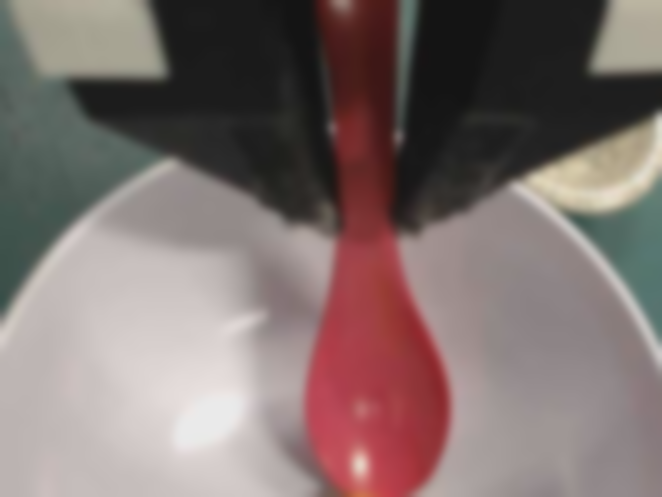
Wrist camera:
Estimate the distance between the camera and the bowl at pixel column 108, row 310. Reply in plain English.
Roughly 0.190 meters.
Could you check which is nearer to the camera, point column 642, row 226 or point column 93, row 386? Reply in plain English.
The closer one is point column 93, row 386.
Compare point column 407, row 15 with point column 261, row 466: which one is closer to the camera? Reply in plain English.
Point column 261, row 466 sits closer.
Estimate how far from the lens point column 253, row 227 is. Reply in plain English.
0.204 meters from the camera.
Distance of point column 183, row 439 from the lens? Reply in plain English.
Roughly 0.213 meters from the viewpoint.
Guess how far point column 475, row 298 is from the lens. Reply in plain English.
0.208 meters, roughly.
